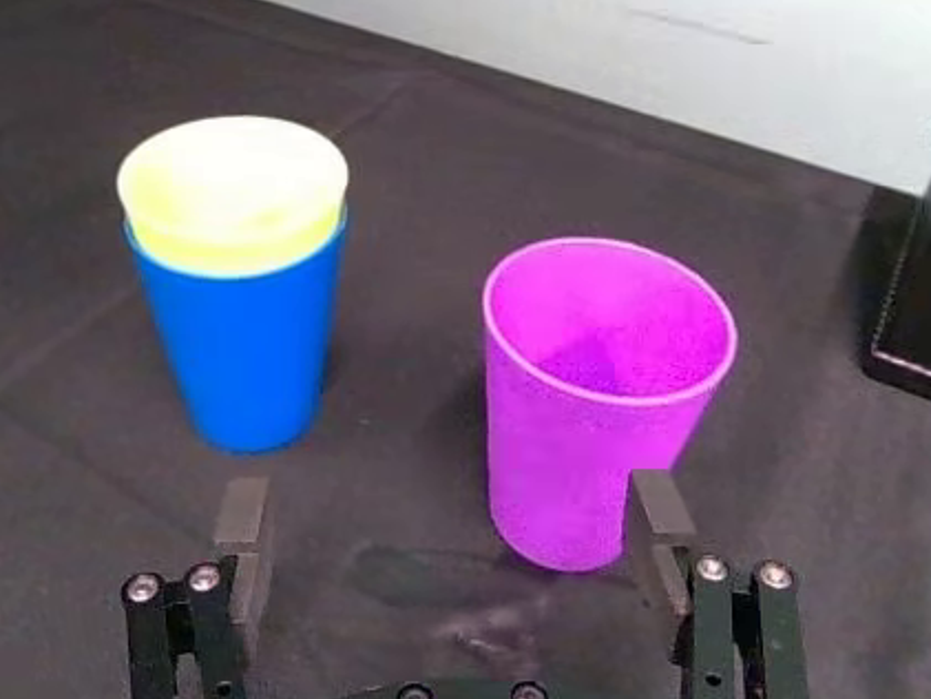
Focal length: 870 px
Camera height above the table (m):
0.227
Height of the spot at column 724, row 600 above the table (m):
0.107
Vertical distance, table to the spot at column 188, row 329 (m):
0.058
